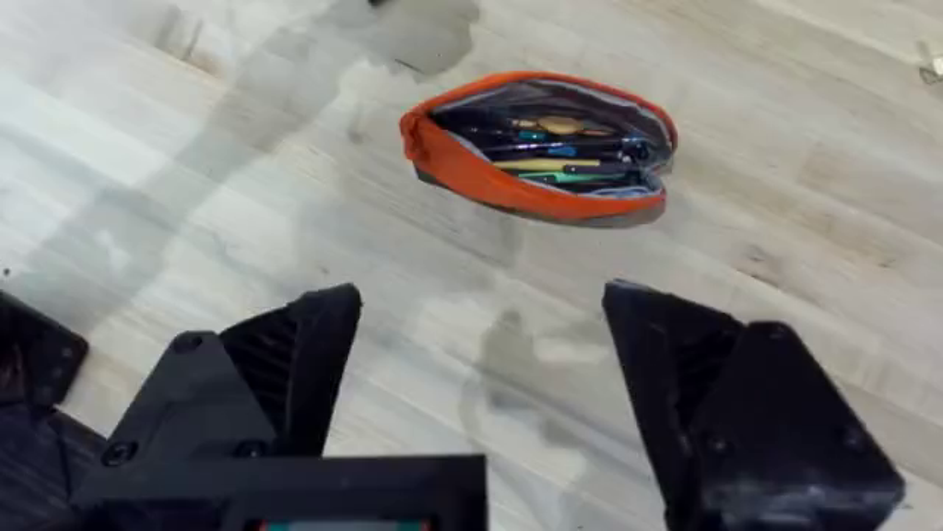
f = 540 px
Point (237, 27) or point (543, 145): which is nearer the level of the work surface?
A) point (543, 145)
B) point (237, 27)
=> B
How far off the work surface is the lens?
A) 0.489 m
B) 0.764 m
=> A
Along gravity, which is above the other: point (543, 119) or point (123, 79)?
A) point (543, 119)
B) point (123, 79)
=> A
